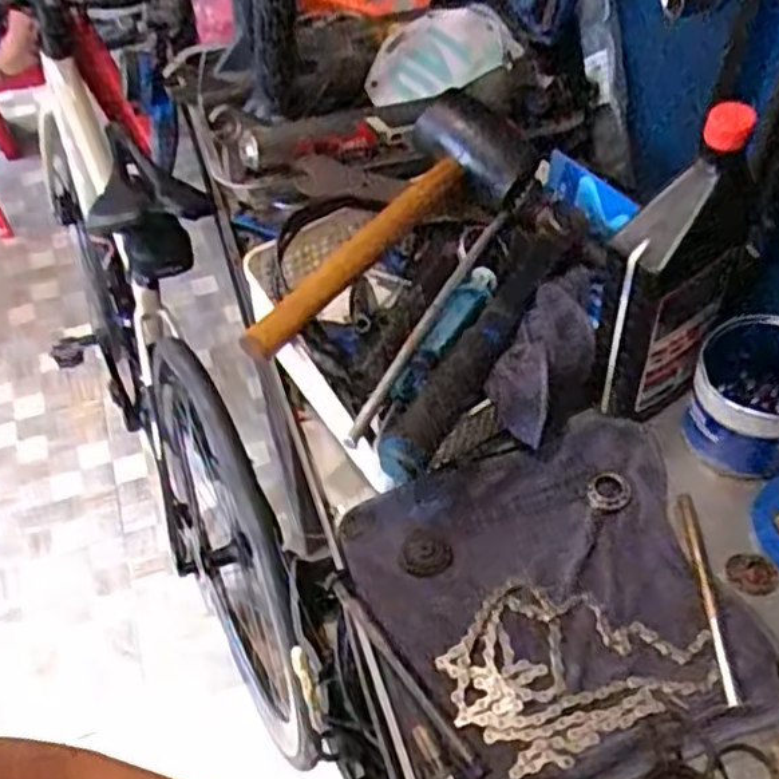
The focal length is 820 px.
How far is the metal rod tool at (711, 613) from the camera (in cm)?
61.7
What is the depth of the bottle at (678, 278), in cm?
63.0
